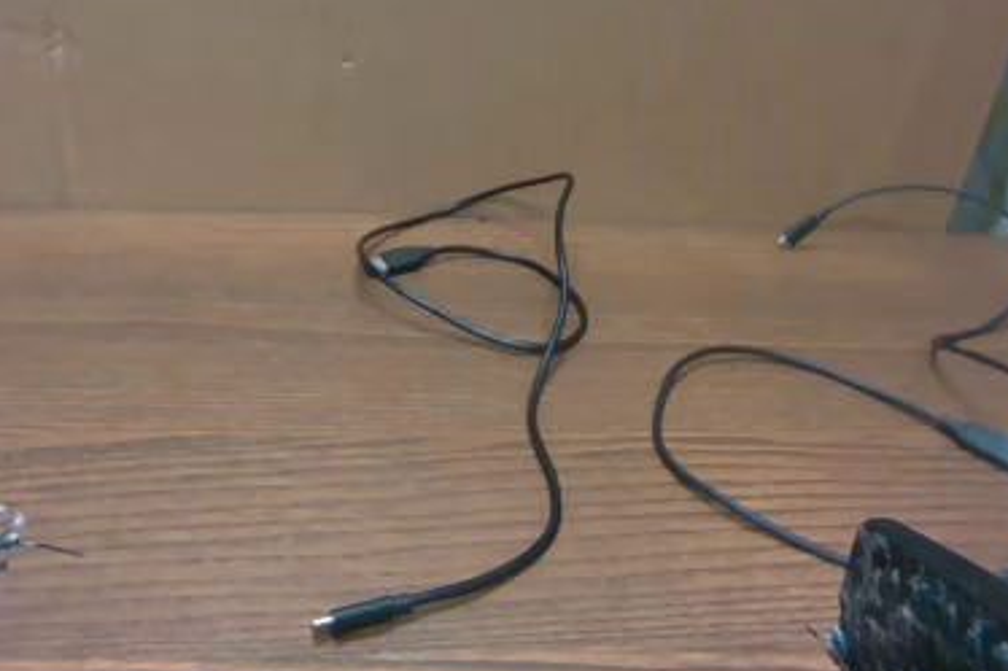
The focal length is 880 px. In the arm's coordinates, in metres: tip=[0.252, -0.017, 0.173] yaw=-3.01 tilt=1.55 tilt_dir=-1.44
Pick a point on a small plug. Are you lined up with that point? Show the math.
Small plug: pixel (982, 440)
Spot straight below the gripper: below the image
Gap right in the image ~ 0.284 m
Gap up in the image ~ 0.271 m
Image right, in the arm's axes = (cos(yaw), sin(yaw)) = (cos(-3.01), sin(-3.01)) = (-0.991, -0.131)
Image up, in the arm's axes = (-sin(yaw), cos(yaw)) = (0.131, -0.991)
Move = gap right * image right + gap up * image up = 0.284 * (-0.991, -0.131) + 0.271 * (0.131, -0.991) = (-0.246, -0.306) m
New position = tip + move = (0.252, -0.017) + (-0.246, -0.306) = (0.006, -0.323) m
Distance to move = sqrt((-0.246)**2 + (-0.306)**2) = 0.393 m
Lined up (within 0.02 m)? 0.393 >= 0.02, so no
